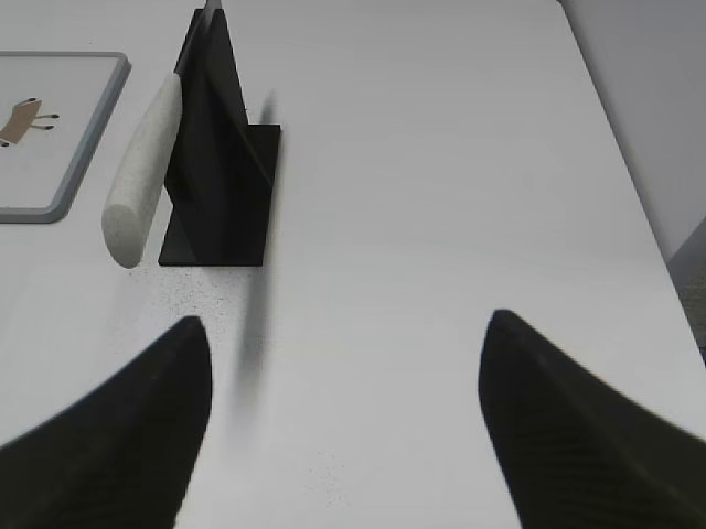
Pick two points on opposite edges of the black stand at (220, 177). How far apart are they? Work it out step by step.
Physical size ≈ 17.2 cm
Edge pixels: (212, 265), (232, 52)
Size in the image = √((232 − 212)² + (265 − 52)²) = 214 px
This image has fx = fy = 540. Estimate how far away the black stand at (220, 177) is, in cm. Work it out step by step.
Depth = focal length × physical size / size in the image = 540 × 17.2 / 214 = 43.4 cm
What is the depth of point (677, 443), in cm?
7.2
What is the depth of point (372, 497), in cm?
31.8
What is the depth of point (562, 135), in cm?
49.6
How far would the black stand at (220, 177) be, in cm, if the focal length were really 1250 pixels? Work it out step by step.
Depth = focal length × physical size / size in the image = 1250 × 17.2 / 214 = 100.5 cm
